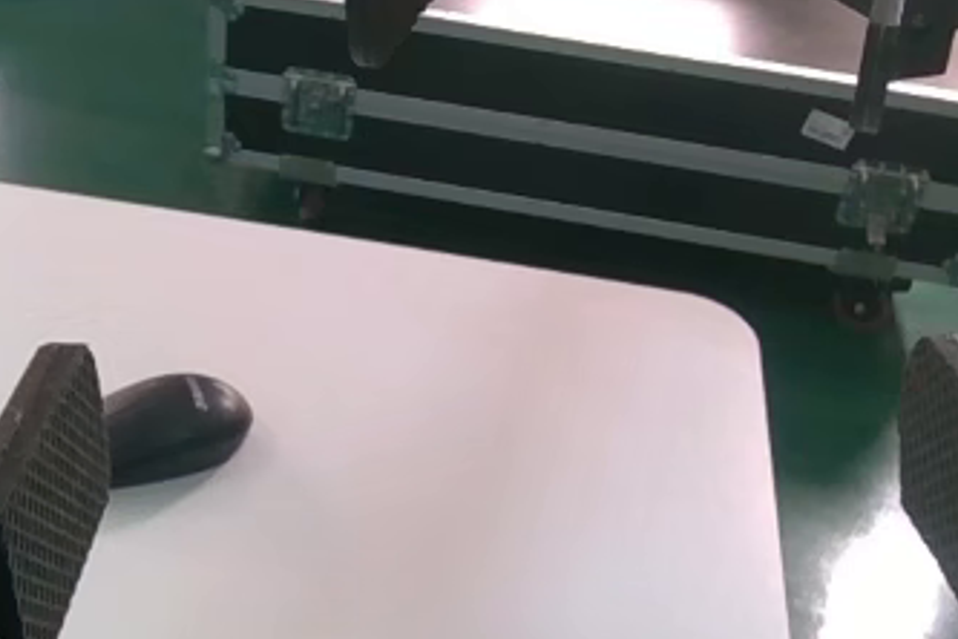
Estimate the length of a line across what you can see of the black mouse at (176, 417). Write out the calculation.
Actual size ~ 5.2 cm
Edges: (171, 376), (185, 476)
Size in the image = sqrt((185 - 171)**2 + (476 - 376)**2) = 101 px
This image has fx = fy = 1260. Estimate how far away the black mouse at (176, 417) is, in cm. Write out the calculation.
Distance = focal length * actual size / size in the image = 1260 * 5.2 / 101 = 64.9 cm
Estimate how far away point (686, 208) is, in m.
1.942
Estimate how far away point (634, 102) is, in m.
1.855
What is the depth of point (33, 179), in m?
2.284
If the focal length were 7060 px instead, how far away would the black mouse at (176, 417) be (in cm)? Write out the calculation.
Distance = focal length * actual size / size in the image = 7060 * 5.2 / 101 = 363.5 cm
